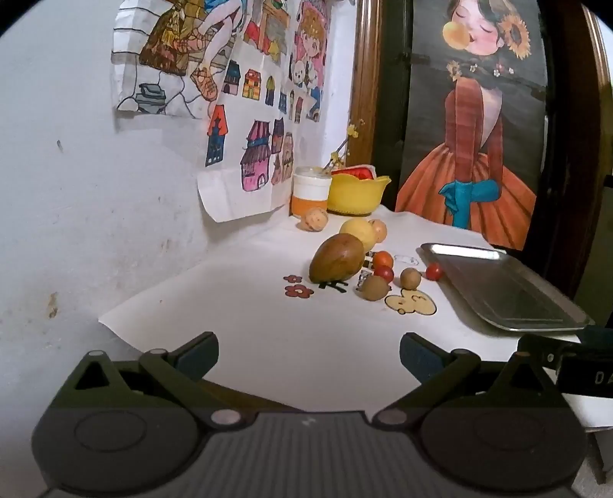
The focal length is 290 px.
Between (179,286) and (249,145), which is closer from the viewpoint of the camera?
(179,286)

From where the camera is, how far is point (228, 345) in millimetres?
204

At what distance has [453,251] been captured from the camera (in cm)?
48.6

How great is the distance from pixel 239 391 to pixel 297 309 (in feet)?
0.37

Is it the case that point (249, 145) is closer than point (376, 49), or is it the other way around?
point (249, 145)

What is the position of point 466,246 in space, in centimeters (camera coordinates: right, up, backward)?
(30.3, 3.8, -49.2)

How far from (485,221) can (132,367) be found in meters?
1.18

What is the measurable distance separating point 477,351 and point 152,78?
395 millimetres

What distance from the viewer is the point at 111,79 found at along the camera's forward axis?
0.15m

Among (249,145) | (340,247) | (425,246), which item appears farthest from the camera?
(425,246)

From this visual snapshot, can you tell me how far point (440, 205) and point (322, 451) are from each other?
3.583 feet

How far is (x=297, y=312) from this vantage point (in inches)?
10.33

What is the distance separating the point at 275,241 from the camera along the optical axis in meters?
0.45

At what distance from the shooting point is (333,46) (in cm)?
67.5

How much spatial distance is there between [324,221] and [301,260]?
165 millimetres

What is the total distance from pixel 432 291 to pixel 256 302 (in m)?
0.21

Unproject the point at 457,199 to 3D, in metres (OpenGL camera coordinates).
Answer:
(0.562, 0.253, -0.960)

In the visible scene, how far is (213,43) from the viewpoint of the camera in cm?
24.6

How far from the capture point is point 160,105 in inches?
8.58

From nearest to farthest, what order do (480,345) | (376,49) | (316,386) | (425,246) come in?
(316,386) < (480,345) < (425,246) < (376,49)

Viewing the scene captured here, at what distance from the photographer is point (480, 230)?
0.97 metres

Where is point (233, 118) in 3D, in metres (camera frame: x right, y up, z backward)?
(-0.102, 0.198, -0.335)

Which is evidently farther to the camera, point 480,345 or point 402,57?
point 402,57
